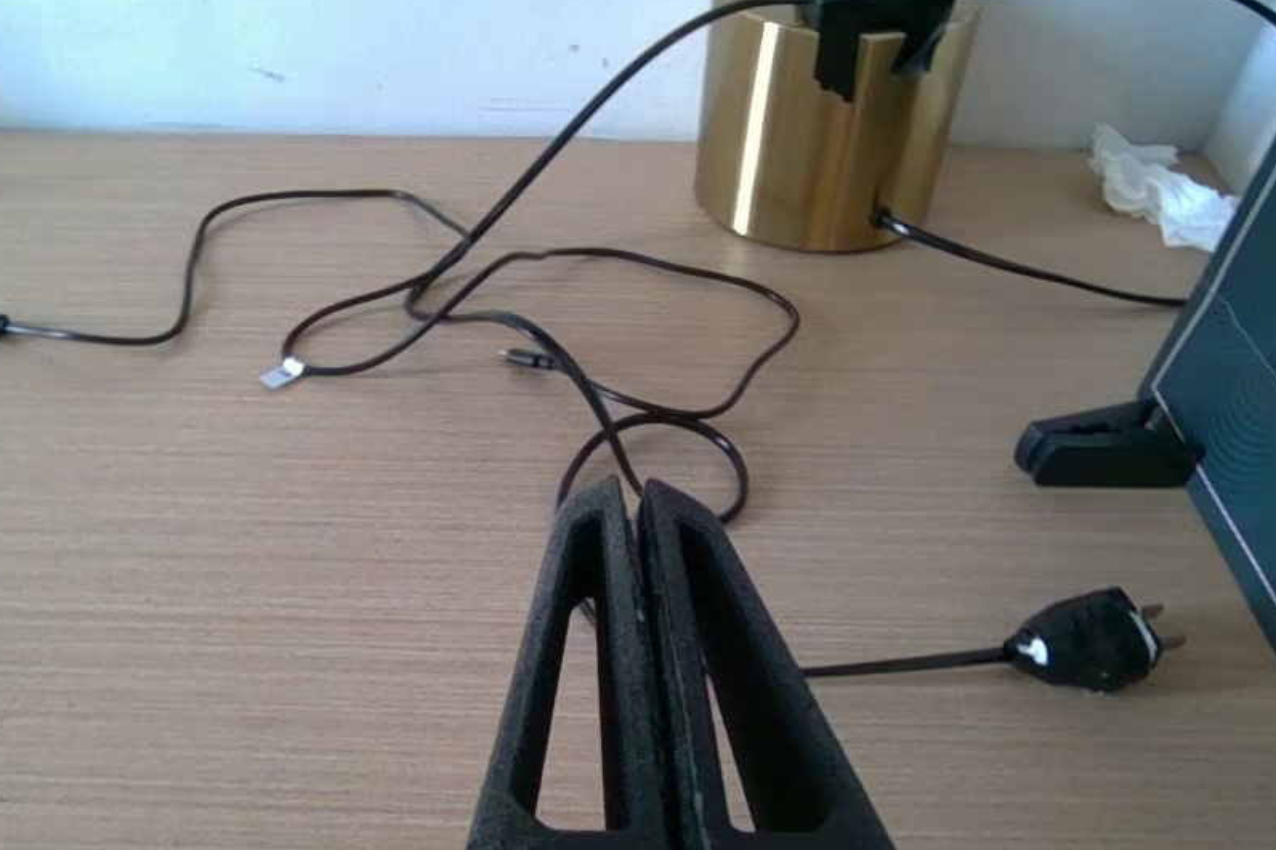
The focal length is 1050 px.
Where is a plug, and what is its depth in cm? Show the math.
Pixel: (1087, 643)
Endpoints: (1074, 596), (1112, 690)
Size in the image = √((1112 − 1074)² + (690 − 596)²) = 101 px
Real size ≈ 3.2 cm
Depth = focal length × real size ÷ size in the image = 1050 × 3.2 ÷ 101 = 33.3 cm
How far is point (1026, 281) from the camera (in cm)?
49.8
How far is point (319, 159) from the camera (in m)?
0.569
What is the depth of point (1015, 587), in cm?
37.2
